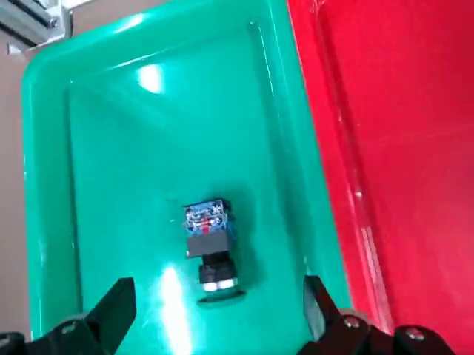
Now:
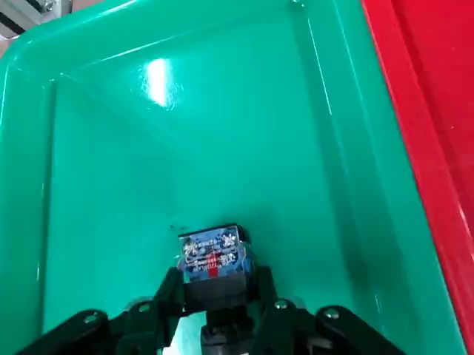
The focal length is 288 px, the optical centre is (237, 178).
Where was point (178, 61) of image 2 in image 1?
[165, 70]
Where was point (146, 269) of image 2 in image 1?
[152, 229]
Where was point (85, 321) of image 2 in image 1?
on the gripper
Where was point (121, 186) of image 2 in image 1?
[129, 170]
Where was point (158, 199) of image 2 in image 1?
[157, 179]
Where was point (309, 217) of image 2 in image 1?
[264, 187]
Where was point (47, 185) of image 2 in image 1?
[71, 171]
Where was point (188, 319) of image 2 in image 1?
[184, 260]
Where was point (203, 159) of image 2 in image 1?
[188, 148]
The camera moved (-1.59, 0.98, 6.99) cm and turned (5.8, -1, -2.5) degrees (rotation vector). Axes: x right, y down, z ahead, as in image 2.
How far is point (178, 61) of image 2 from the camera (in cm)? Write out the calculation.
Same point in image 1: (165, 70)
Lens distortion: small
Corrected for the turn = (165, 70) rotated by (-5.8, 1, 2.5) degrees = (177, 100)
Disparity in y = 100 - 61 = 39 px
Pixels from centre = 100 - 178 = -78 px
Depth = (focal length · move down - pixels from centre · move ahead) / disparity = (288 · 0.98 - (-78) · 6.99) / 39 = (282.24 - (-545.22)) / 39 = 827.46 / 39 = 21.2 cm
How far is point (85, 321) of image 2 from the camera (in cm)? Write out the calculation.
Same point in image 1: it moves with the camera, so can't triangulate
Depth ≈ 10.0 cm
